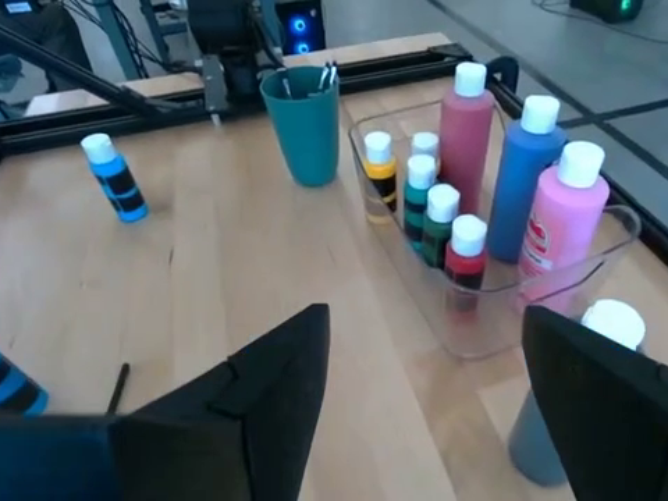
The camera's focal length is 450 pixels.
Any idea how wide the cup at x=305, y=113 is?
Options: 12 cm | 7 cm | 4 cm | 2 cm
7 cm
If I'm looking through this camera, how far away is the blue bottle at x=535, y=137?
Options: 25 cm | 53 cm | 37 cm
37 cm
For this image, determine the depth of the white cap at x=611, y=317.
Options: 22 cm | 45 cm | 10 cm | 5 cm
22 cm
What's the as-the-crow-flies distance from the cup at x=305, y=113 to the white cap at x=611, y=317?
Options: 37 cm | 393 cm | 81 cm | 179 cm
37 cm
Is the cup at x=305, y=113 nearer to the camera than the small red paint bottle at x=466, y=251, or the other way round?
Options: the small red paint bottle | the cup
the small red paint bottle
